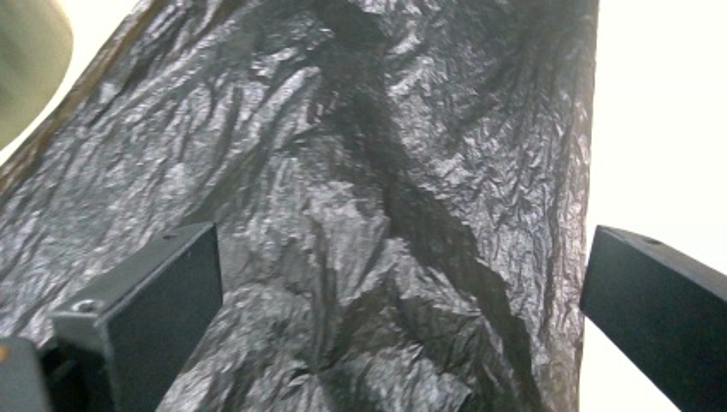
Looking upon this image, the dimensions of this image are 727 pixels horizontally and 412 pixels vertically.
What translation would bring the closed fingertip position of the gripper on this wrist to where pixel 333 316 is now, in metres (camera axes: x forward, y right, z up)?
(0.012, -0.019, -0.030)

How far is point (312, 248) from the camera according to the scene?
125 millimetres

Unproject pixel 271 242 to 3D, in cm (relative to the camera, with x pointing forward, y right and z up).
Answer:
(13.5, -3.3, -1.3)

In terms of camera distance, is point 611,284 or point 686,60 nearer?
point 611,284

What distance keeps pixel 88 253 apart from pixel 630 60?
24.5cm

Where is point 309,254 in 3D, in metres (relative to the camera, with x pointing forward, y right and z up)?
(0.129, -0.019, -0.017)

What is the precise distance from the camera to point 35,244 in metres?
0.139

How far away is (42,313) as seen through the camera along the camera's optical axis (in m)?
0.112

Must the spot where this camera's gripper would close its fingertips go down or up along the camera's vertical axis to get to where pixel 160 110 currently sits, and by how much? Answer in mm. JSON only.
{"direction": "up", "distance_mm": 49}

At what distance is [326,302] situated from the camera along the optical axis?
0.412 feet

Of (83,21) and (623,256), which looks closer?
(623,256)

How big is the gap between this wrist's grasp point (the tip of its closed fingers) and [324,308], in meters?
0.037

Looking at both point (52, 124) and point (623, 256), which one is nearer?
point (623, 256)

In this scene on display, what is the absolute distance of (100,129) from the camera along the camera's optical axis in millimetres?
161

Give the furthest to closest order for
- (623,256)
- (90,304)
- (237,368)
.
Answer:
1. (237,368)
2. (623,256)
3. (90,304)

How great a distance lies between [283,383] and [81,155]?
127 millimetres

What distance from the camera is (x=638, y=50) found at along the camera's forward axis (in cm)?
17.7

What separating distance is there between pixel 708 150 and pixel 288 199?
16.8cm

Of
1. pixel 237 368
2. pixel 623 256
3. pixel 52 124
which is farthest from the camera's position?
pixel 52 124

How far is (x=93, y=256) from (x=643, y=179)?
208mm

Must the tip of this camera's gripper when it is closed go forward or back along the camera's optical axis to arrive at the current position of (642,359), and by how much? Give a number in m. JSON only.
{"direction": "back", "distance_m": 0.038}

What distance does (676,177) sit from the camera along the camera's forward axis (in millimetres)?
143

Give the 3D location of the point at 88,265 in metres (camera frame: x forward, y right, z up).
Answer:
(0.128, -0.095, -0.021)

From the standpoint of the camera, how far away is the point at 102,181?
0.150 m

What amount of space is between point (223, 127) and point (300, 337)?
0.306 feet

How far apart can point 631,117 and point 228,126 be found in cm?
17.2

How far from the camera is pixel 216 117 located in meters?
0.161
